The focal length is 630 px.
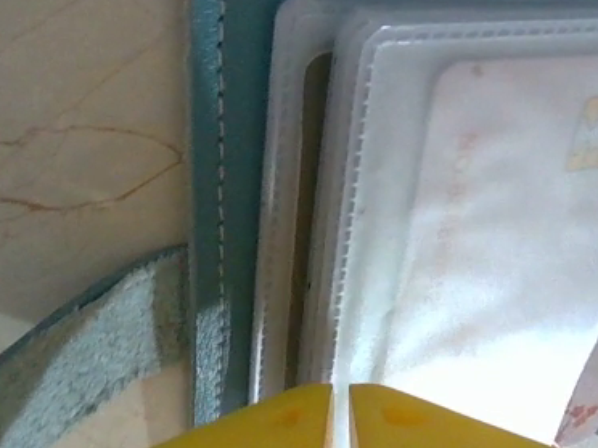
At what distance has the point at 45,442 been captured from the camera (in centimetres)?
9.0

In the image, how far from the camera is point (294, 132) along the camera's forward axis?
0.245 feet

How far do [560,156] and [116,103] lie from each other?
56 millimetres

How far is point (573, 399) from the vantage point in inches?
4.70

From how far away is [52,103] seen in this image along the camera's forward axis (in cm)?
7.1

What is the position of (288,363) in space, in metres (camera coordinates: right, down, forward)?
(-0.001, 0.021, 0.095)

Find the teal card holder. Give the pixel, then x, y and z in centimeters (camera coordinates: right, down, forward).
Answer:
[214, 111], at (-1.0, -1.4, 7.6)

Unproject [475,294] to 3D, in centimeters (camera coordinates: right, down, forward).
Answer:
(2.5, 1.0, 9.0)

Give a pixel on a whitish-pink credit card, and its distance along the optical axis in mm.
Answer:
[537,225], 86 mm

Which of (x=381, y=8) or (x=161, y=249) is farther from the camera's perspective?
(x=161, y=249)

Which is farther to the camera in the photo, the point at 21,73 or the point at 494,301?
the point at 494,301

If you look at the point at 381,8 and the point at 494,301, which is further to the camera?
the point at 494,301

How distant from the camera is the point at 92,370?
90 millimetres

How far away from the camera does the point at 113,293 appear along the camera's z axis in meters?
0.087

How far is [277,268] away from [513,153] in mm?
34

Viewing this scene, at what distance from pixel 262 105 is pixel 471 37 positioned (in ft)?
0.084

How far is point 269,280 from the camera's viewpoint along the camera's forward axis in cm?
8.4

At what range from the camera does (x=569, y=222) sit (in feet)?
0.288

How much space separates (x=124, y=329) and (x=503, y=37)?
63mm
